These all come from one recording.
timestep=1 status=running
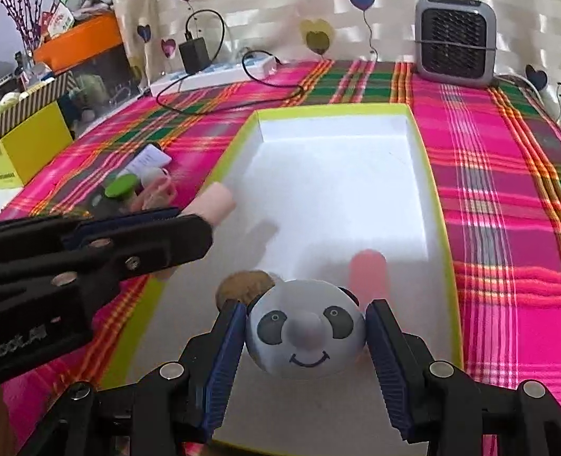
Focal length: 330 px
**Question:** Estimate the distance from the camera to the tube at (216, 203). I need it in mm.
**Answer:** 141 millimeters

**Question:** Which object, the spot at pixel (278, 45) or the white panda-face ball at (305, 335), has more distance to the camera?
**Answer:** the spot at pixel (278, 45)

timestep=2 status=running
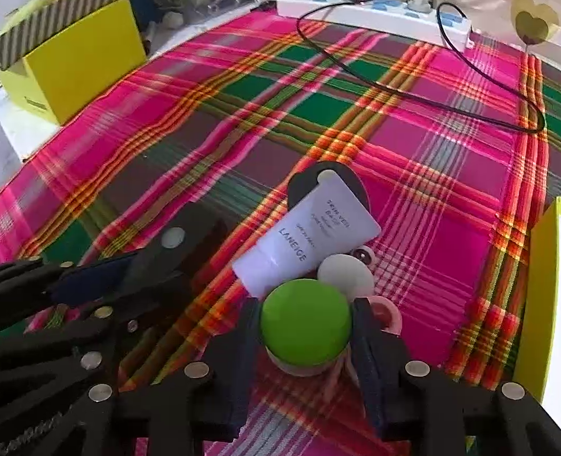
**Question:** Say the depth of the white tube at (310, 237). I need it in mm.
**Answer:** 140 millimeters

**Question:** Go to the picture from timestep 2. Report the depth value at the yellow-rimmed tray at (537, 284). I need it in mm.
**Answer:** 122 millimeters

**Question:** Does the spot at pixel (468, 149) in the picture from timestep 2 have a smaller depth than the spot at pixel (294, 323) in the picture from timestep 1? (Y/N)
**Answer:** N

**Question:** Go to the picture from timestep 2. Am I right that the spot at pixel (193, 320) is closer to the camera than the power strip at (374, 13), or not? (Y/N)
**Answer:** Y

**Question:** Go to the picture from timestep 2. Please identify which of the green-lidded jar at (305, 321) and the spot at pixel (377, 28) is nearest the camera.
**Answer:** the green-lidded jar at (305, 321)

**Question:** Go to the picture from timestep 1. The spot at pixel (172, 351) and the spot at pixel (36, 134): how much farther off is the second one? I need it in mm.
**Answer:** 269 millimeters

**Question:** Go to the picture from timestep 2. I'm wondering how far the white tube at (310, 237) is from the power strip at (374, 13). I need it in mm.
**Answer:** 326 millimeters

